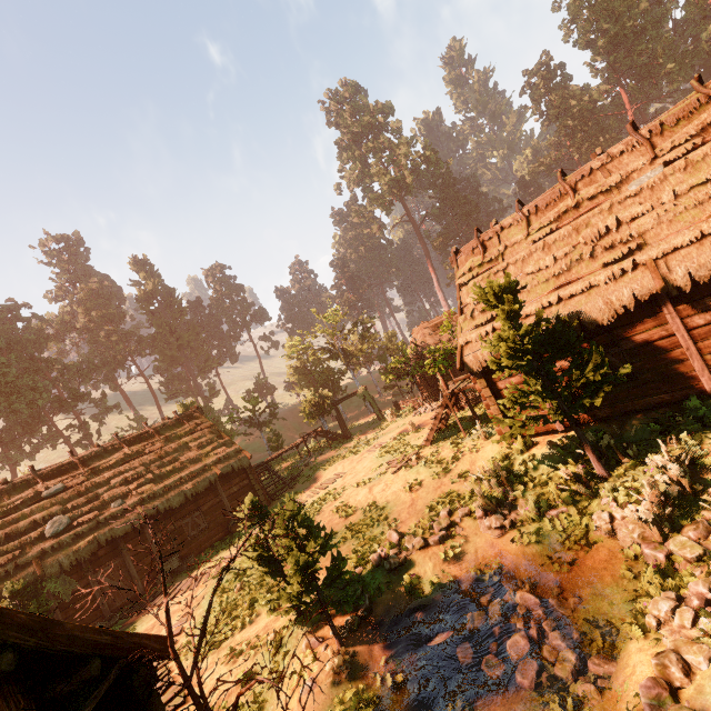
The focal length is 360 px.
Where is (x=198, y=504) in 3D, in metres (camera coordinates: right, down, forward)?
(-8.73, 8.30, 19.75)

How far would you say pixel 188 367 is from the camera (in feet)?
193

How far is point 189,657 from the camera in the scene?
1083 cm

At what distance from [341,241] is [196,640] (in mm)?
72973

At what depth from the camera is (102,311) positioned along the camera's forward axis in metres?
51.4

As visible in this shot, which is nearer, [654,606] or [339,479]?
[654,606]

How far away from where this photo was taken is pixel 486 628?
811cm

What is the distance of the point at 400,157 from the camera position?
60594 mm

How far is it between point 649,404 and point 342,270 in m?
62.9

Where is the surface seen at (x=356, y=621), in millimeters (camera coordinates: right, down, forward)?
(14, 6800, 9086)

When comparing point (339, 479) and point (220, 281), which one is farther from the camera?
point (220, 281)

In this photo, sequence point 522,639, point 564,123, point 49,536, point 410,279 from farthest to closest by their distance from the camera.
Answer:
point 410,279, point 564,123, point 49,536, point 522,639

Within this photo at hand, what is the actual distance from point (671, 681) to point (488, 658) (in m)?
3.26

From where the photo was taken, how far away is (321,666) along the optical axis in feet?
26.7

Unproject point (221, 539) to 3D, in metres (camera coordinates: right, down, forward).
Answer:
(-7.45, 10.23, 19.78)

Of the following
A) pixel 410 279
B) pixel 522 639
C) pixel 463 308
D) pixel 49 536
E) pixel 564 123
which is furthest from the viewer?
pixel 410 279

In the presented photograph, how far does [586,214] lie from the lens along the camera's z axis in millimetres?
11891

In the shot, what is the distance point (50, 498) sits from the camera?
17.6 metres

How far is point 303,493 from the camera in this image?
2102 centimetres

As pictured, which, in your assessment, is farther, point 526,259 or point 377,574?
point 526,259

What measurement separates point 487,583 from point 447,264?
5994 centimetres

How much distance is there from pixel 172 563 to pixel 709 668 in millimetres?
19334

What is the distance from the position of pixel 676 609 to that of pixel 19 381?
2019 inches
